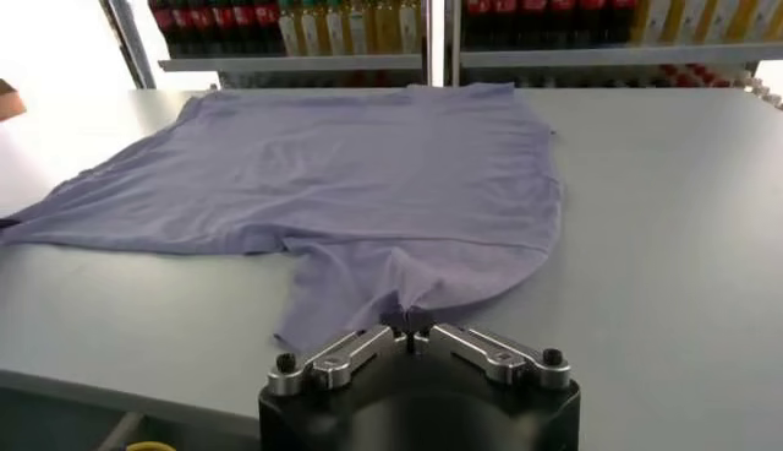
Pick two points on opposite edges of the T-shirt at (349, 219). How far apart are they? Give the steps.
True span ~ 54.5 cm
Edges: (8, 228), (559, 214)
Span in the image = sqrt((559 - 8)**2 + (228 - 214)**2) = 551 px
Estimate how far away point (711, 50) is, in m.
0.975
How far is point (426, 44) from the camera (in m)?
1.032
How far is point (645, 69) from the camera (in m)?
1.208
